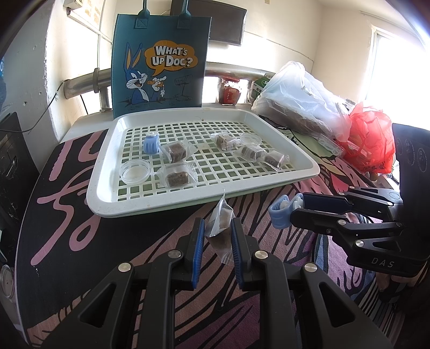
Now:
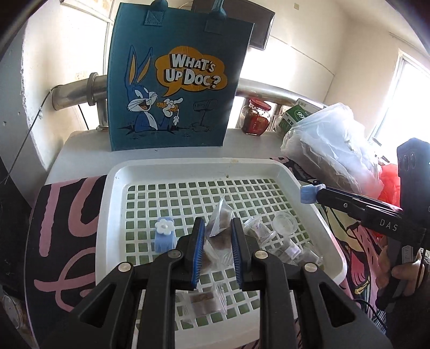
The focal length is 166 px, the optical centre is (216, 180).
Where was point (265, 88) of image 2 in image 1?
[236, 68]
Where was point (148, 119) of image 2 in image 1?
[141, 94]
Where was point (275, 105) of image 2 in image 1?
[246, 81]
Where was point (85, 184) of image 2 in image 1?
[93, 135]
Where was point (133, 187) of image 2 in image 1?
[131, 129]
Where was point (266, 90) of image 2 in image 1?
[236, 70]
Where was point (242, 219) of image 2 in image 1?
[212, 137]
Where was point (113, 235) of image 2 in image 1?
[114, 149]
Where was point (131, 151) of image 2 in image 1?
hidden
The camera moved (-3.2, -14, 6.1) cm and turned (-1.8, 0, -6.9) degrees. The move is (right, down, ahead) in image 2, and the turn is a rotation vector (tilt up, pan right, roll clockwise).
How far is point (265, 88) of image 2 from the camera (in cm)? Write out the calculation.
Match in image 1: (236, 68)
Lens distortion: too large to triangulate
Depth: about 43.3 cm
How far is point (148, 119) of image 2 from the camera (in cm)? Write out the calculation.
Match in image 1: (141, 94)
Lens distortion: too large to triangulate
Depth: about 29.1 cm
